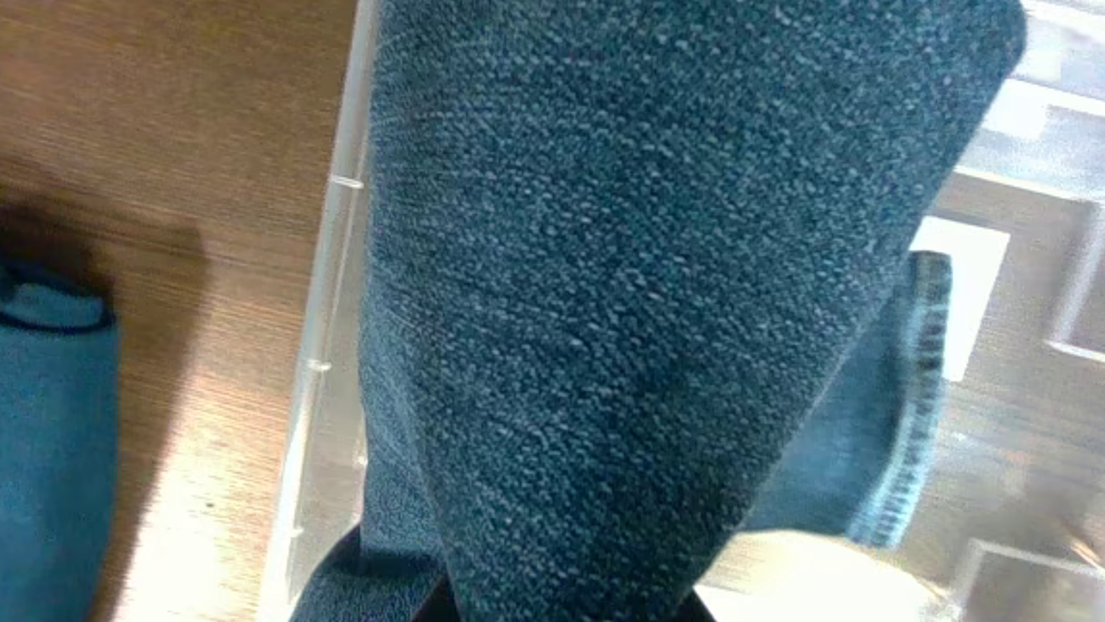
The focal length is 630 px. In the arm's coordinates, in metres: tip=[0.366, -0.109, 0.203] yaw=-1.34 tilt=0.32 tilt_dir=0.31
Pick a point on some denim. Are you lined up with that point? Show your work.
Denim: pixel (35, 334)
Where the gripper would land: (579, 346)
Gap right in the picture ~ -0.229 m
Gap up in the picture ~ 0.009 m
Picture right, in the arm's axes = (cos(yaw), sin(yaw)) = (cos(-1.34), sin(-1.34)) = (0.229, -0.973)
Picture up, in the arm's axes = (-sin(yaw), cos(yaw)) = (0.973, 0.229)
Move = gap right * picture right + gap up * picture up = -0.229 * (0.229, -0.973) + 0.009 * (0.973, 0.229) = (-0.044, 0.225) m
New position = tip + move = (0.366, -0.109) + (-0.044, 0.225) = (0.322, 0.116) m
Distance to move = sqrt((-0.044)**2 + 0.225**2) = 0.229 m
Lined up (within 0.02 m)? 0.229 >= 0.02, so no
